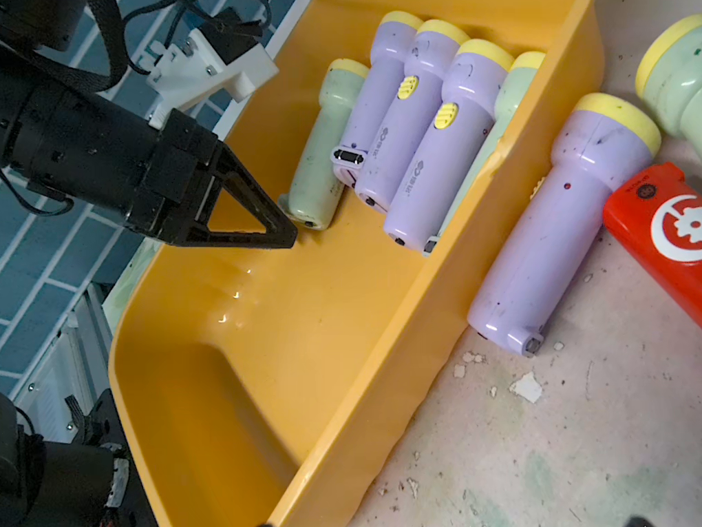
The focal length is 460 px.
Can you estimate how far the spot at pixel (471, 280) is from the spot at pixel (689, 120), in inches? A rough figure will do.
Approx. 5 inches
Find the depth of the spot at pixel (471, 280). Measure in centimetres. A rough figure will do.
Approx. 22 centimetres
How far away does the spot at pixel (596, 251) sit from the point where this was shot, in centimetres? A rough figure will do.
Approx. 22 centimetres
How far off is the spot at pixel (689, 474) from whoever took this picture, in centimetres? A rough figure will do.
Approx. 16 centimetres
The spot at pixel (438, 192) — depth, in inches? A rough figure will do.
Approx. 10 inches
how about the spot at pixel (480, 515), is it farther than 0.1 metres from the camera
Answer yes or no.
Yes
